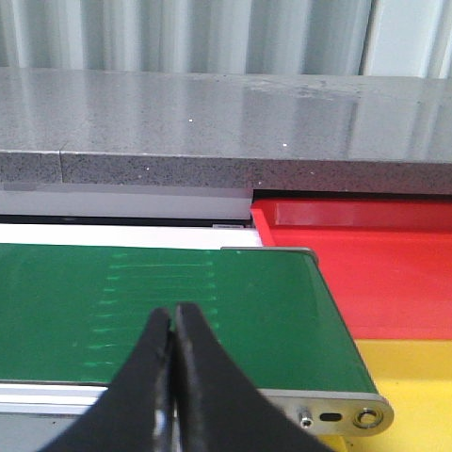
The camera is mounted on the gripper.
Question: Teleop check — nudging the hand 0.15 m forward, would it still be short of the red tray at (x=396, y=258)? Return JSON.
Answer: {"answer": true}

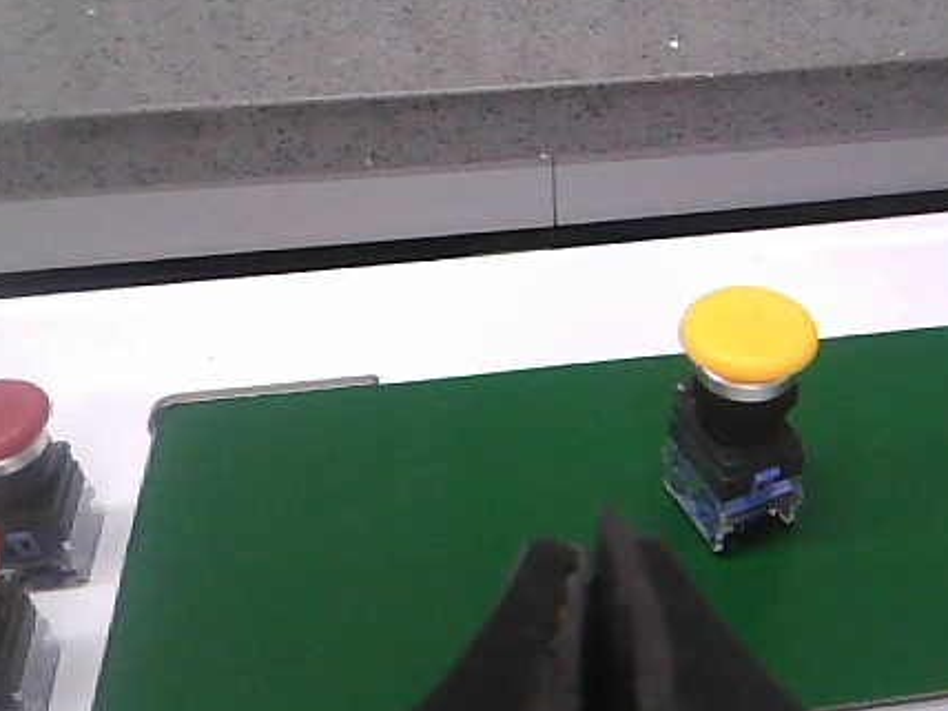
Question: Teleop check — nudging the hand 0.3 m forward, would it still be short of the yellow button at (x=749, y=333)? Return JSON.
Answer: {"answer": false}

